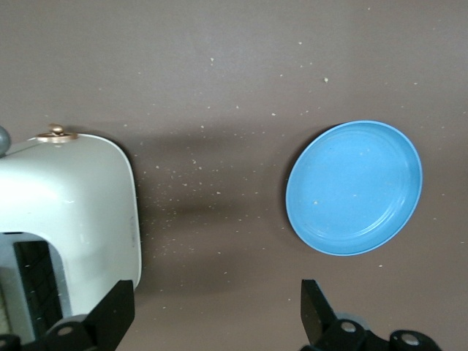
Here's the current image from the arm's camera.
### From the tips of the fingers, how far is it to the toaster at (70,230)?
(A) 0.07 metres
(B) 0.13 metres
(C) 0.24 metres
B

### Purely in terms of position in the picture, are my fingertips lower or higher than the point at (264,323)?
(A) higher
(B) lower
A

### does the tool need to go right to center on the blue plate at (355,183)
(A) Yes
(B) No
A

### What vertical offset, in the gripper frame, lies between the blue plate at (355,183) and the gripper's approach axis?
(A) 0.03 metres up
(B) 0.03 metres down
A

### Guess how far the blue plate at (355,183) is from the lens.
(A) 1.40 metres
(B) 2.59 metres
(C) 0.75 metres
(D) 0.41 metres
D

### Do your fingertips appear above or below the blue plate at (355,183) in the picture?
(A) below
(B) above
A

